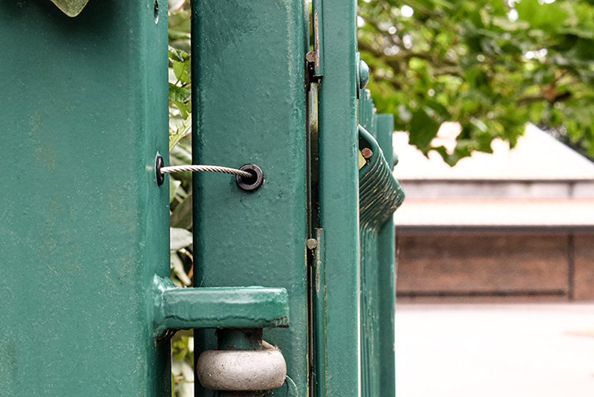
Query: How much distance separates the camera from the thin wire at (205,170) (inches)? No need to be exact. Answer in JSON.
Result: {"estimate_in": 32}
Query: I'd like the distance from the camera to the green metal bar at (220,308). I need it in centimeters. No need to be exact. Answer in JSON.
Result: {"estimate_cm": 77}
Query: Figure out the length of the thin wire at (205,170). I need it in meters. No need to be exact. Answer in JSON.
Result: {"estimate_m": 0.07}
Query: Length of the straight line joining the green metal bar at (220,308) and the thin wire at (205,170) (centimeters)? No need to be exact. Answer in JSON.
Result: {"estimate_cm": 11}
